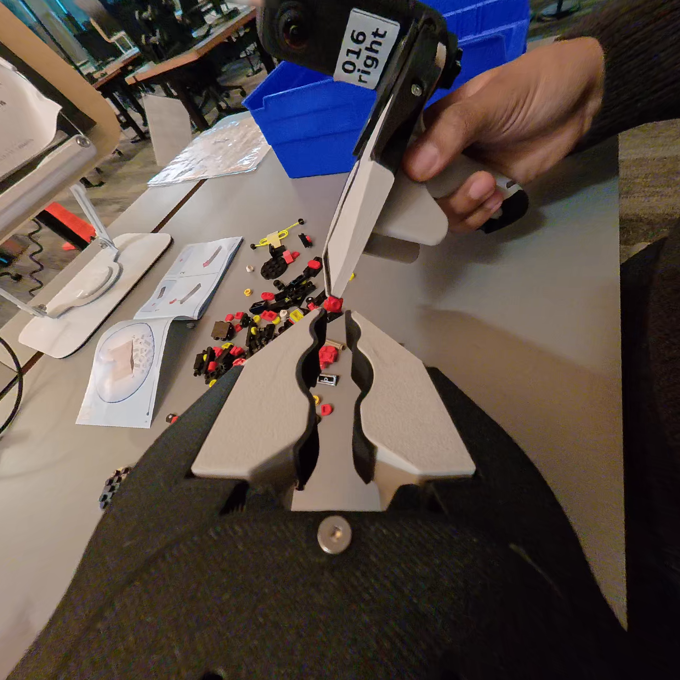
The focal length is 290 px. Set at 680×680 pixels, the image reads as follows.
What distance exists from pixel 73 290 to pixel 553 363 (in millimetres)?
599

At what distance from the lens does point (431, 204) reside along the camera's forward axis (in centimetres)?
15.7

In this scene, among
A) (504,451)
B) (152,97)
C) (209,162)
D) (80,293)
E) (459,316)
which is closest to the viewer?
(504,451)

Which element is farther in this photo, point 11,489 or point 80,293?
point 80,293

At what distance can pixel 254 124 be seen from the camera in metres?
0.605

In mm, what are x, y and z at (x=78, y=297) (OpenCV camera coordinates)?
(-375, -61, 409)

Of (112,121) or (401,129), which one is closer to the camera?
(401,129)

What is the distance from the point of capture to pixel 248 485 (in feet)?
0.205

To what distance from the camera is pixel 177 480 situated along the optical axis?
0.062 metres

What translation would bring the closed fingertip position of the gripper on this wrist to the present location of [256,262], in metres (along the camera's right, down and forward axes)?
(-0.099, -0.077, 0.186)

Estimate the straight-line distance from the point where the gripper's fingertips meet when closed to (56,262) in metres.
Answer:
3.452

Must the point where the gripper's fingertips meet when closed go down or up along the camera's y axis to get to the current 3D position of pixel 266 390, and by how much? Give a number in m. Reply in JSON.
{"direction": "down", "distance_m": 0.030}

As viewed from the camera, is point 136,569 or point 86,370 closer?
point 136,569

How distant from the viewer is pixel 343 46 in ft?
0.568

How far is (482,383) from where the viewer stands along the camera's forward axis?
188mm

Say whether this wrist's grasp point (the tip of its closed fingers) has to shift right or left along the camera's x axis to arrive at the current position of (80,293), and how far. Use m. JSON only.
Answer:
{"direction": "left", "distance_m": 0.375}

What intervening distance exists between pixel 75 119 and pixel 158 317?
23.7 centimetres

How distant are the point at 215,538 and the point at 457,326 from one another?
0.204m

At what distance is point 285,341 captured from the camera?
0.108 m

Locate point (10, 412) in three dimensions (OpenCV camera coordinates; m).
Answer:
(-0.381, 0.083, 0.330)

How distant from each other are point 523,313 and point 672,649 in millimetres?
171

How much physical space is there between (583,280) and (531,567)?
22.7cm

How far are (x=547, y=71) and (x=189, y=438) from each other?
0.245 meters

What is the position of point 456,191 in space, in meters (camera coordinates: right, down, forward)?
(0.073, -0.093, 0.179)

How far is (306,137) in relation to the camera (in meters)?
0.358

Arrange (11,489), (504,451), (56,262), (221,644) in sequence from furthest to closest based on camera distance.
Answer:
1. (56,262)
2. (11,489)
3. (504,451)
4. (221,644)

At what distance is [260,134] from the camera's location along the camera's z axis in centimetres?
56.2
